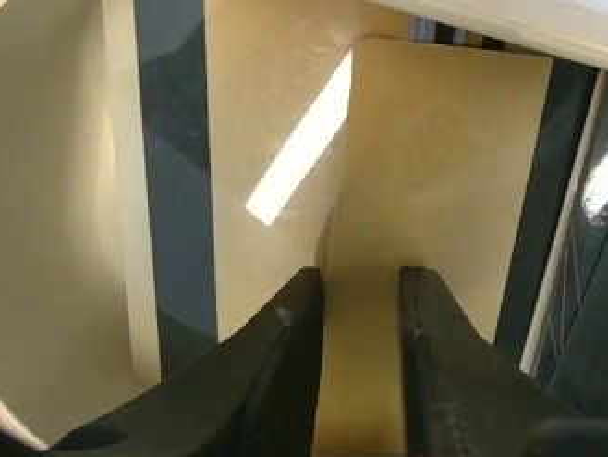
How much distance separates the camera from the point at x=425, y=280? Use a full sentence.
The depth of the point at x=425, y=280 is 13.3 centimetres.
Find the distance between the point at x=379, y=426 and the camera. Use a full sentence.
The camera sees the point at x=379, y=426 at a depth of 15.9 centimetres.
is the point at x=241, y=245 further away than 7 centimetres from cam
yes
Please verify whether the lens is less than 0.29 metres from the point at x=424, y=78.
yes
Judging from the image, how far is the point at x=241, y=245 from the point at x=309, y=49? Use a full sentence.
In the real scene, the point at x=241, y=245 and the point at x=309, y=49 are separated by 4.0 centimetres, point to point.
